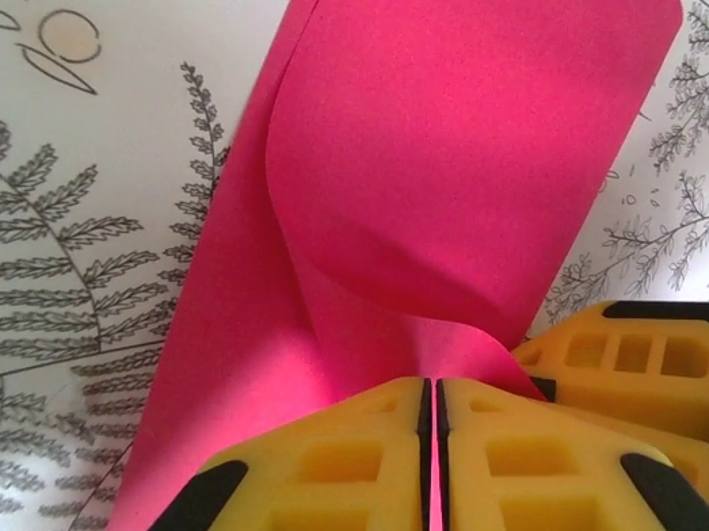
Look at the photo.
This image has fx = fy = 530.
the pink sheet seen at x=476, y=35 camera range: 5 inches.
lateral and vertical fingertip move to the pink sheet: Right by 0 inches, then up by 2 inches.
